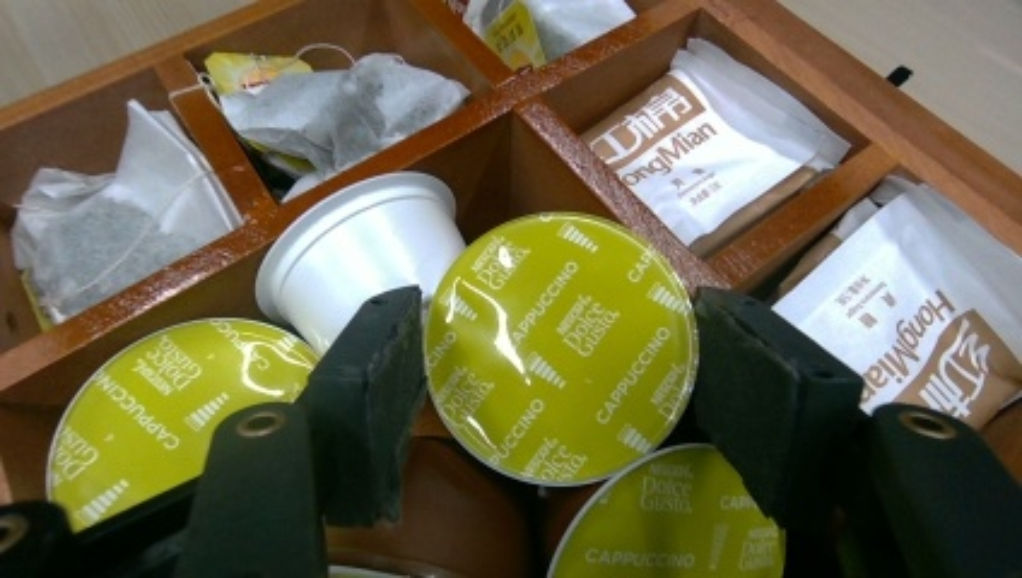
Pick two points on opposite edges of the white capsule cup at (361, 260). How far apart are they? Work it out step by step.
Actual span ≈ 4.6 cm
Edge pixels: (256, 291), (458, 233)
Span in pixels = √((458 − 256)² + (291 − 233)²) = 210 px
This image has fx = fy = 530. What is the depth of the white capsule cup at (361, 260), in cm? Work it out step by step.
Depth = focal length × actual span ÷ span in pixels = 530 × 4.6 ÷ 210 = 11.6 cm
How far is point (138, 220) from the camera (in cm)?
13.1
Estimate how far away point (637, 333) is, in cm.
10.0
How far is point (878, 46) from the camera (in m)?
0.21
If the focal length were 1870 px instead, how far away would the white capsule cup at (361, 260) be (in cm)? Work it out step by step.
Depth = focal length × actual span ÷ span in pixels = 1870 × 4.6 ÷ 210 = 41.0 cm
